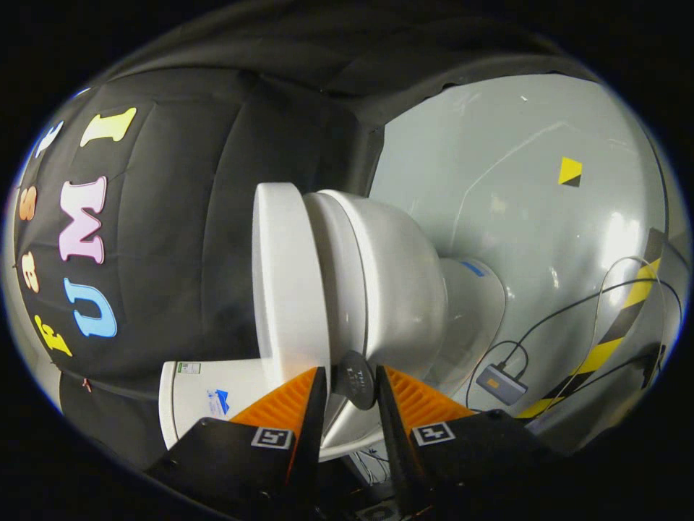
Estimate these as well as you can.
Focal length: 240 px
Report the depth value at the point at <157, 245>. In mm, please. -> 636 mm.
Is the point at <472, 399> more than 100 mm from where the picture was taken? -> Yep.
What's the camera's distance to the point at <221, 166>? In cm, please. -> 66.9 cm.
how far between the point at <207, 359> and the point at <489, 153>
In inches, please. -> 51.1 in.
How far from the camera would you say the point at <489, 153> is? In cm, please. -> 39.8 cm.
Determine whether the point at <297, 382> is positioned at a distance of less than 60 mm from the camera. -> Nope.
